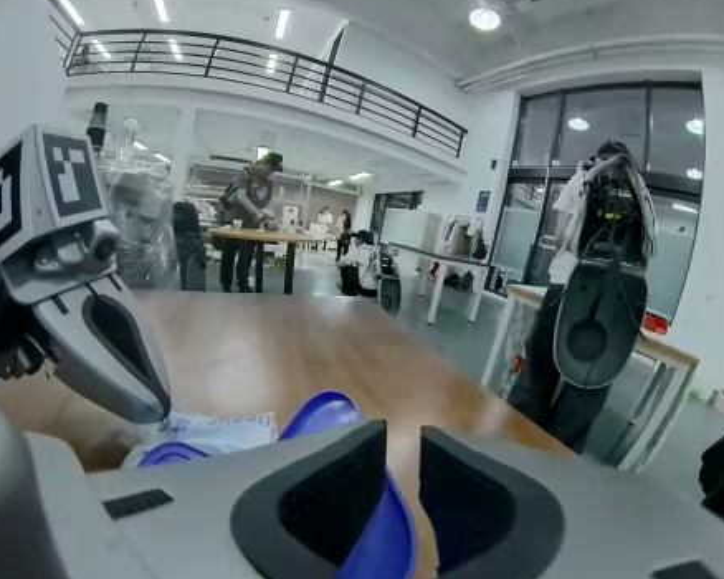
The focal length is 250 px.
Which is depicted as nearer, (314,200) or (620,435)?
(620,435)

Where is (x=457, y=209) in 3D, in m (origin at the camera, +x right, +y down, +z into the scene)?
(2.022, -1.783, 5.070)

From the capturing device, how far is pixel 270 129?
3.91m

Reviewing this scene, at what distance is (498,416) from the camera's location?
247 mm

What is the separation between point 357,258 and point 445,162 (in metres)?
3.45

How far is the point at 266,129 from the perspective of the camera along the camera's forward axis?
3.96 m

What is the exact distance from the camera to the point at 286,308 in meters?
0.49

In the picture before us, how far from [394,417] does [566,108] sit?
5.72 m

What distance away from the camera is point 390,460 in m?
0.19

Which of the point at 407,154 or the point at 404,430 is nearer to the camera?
the point at 404,430

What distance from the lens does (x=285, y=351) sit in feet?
1.14

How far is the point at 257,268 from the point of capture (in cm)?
248.2

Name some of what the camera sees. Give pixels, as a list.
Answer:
- blue lid [374,535]

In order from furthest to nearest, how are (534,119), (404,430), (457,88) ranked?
1. (457,88)
2. (534,119)
3. (404,430)

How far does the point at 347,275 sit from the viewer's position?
111.54 inches

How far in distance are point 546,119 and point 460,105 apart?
197.3 centimetres

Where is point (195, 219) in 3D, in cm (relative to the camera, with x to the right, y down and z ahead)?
(-119.0, -49.9, 165.5)

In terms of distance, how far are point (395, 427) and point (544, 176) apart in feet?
16.81
